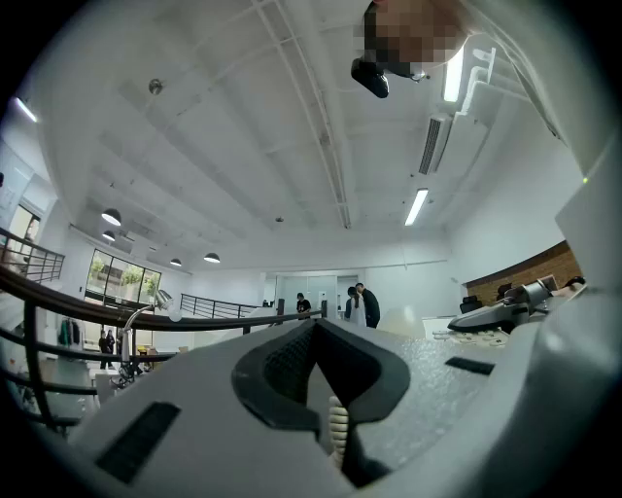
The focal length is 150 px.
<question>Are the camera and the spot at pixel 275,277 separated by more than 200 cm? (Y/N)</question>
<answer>Y</answer>
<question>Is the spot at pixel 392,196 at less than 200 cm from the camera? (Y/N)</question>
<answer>N</answer>
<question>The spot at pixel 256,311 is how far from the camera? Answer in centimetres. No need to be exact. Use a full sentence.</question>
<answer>The spot at pixel 256,311 is at a depth of 262 cm.</answer>
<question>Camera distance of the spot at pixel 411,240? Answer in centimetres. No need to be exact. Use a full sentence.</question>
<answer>Along the camera's viewing axis, the spot at pixel 411,240 is 285 cm out.</answer>
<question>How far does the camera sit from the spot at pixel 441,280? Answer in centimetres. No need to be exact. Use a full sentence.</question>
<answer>Relative to the camera, the spot at pixel 441,280 sits at a depth of 239 cm.</answer>
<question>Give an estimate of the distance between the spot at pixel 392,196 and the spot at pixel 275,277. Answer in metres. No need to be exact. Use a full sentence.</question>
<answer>The 3D distance between the spot at pixel 392,196 and the spot at pixel 275,277 comes to 4.07 m.</answer>
